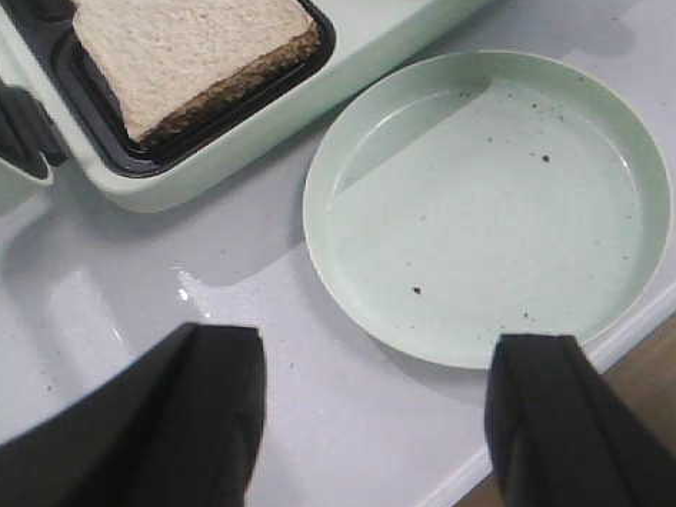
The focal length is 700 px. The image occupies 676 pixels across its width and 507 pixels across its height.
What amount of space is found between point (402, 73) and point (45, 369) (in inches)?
9.82

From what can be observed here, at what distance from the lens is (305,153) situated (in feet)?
1.351

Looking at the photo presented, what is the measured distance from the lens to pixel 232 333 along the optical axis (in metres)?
0.115

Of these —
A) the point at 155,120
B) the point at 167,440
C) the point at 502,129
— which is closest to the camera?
the point at 167,440

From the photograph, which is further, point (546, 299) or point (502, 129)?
point (502, 129)

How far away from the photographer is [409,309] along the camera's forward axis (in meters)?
0.357

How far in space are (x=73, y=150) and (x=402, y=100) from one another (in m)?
0.178

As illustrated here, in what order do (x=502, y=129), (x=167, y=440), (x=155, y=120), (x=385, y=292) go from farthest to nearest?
(x=502, y=129), (x=385, y=292), (x=155, y=120), (x=167, y=440)

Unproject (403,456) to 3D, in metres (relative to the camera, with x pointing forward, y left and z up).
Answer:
(0.332, -0.031, -0.094)

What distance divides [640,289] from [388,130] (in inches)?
6.42

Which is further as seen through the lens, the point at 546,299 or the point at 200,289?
the point at 200,289

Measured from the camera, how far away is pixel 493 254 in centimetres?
36.2

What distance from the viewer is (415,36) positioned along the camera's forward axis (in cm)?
38.0

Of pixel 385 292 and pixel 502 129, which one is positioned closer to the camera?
pixel 385 292

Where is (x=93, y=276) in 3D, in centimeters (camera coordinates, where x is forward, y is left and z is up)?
(40.3, 13.5, -1.2)

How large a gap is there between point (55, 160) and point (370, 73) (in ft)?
0.544

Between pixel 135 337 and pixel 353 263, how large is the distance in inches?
4.78

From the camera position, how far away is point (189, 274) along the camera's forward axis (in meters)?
0.392

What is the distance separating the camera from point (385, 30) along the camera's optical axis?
0.363 metres

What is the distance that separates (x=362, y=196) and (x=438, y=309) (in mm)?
78

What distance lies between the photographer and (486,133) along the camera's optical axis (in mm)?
394

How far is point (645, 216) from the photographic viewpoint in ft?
1.155

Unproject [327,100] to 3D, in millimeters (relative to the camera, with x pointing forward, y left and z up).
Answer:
(377, 5, 82)
